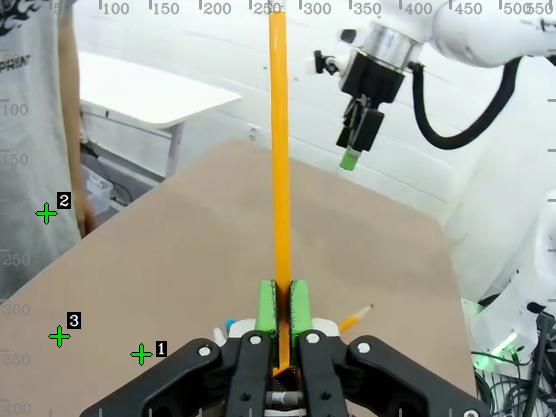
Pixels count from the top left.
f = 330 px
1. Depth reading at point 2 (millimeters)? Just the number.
391
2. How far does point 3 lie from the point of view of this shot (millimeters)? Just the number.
274
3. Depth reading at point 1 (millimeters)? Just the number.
296
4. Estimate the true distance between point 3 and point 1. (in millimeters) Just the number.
92
